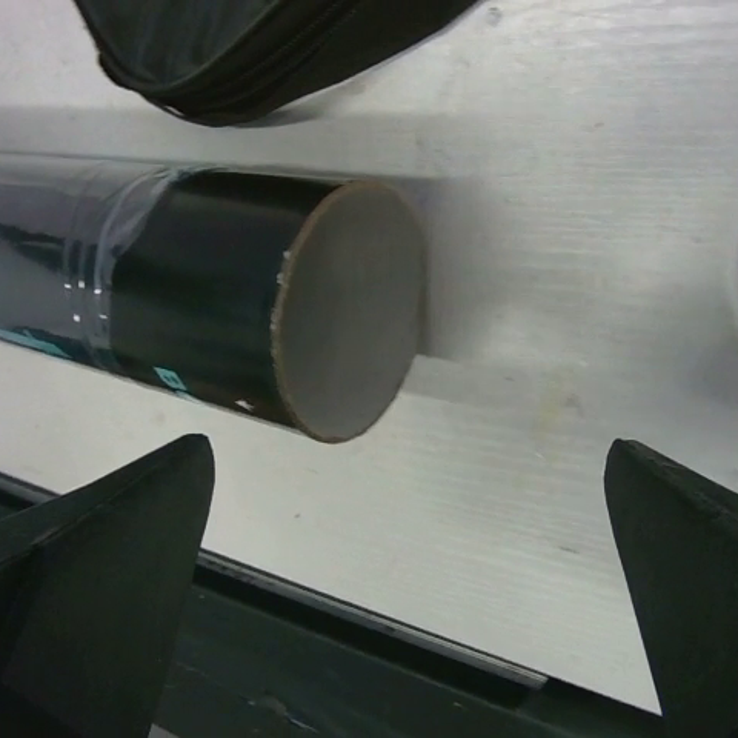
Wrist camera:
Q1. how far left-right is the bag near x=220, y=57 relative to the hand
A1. left: 5.0 cm

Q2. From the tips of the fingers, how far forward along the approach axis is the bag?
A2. about 9.4 cm

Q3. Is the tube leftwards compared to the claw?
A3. yep

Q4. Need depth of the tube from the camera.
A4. about 14.5 cm

